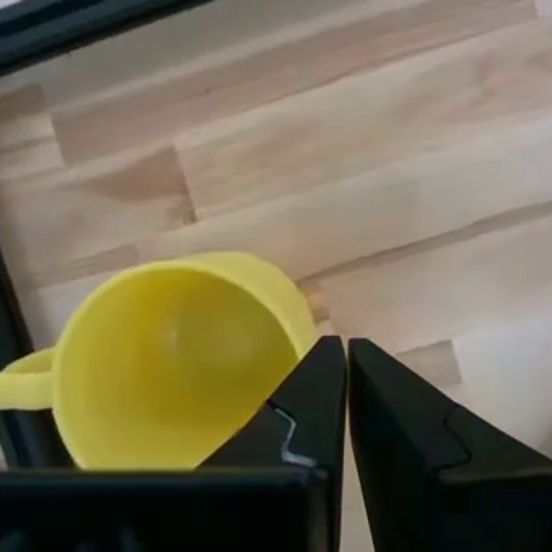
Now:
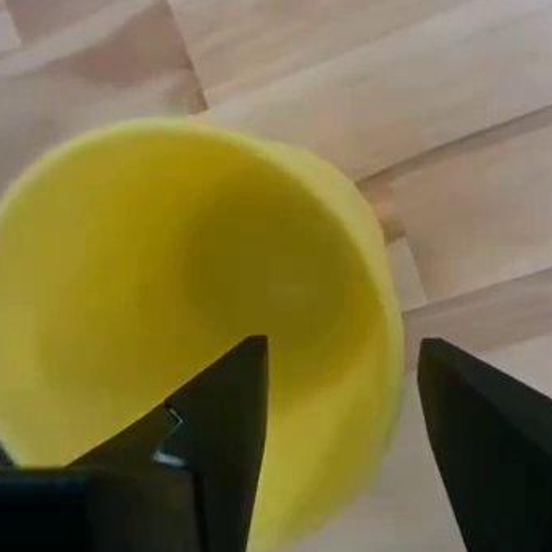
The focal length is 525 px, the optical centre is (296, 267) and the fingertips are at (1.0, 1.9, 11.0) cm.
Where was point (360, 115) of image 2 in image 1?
[303, 234]
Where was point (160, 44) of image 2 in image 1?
[166, 175]
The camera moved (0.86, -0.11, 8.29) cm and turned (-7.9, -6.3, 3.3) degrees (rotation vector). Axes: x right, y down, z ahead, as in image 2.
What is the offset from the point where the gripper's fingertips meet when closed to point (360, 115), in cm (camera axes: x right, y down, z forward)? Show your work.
Same point in image 1: (303, 234)
Lens distortion: small
With the camera's turn undone = (303, 234) rotated by (7.9, 6.3, -3.3) degrees = (358, 158)
Parallax in y = 158 - 115 = 43 px
Pixels from centre = 158 - 267 = -109 px
Depth = (focal length * move down - pixels from centre * move ahead) / parallax = (525 * (-0.11) - (-109) * 8.29) / 43 = (-57.75 - (-903.61)) / 43 = 845.86 / 43 = 19.7 cm
Right of the camera = (x - centre x) * depth / focal length = (360 - 296) * 19.7 / 525 = 2.4 cm
Down from the camera = (y - centre y) * depth / focal length = (115 - 267) * 19.7 / 525 = -5.7 cm
Offset = (right, down, depth) - fingertips = (2.4, -5.7, 19.7) - (1.0, 1.9, 11.0) = (1.4, -7.6, 8.7) cm
Between the fingers? no
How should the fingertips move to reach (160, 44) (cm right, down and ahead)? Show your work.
Same point in image 1: (166, 175)
Lens distortion: small
With the camera's turn undone = (166, 175) rotated by (7.9, 6.3, -3.3) degrees = (215, 107)
Parallax in y = 107 - 44 = 63 px
Pixels from centre = 107 - 267 = -160 px
Depth = (focal length * move down - pixels from centre * move ahead) / parallax = (525 * (-0.11) - (-160) * 8.29) / 63 = (-57.75 - (-1326.4)) / 63 = 1268.65 / 63 = 20.1 cm
Right of the camera = (x - centre x) * depth / focal length = (160 - 296) * 20.1 / 525 = -5.2 cm
Down from the camera = (y - centre y) * depth / focal length = (44 - 267) * 20.1 / 525 = -8.5 cm
Offset = (right, down, depth) - fingertips = (-5.2, -8.5, 20.1) - (1.0, 1.9, 11.0) = (-6.2, -10.4, 9.1) cm
Between the fingers? no
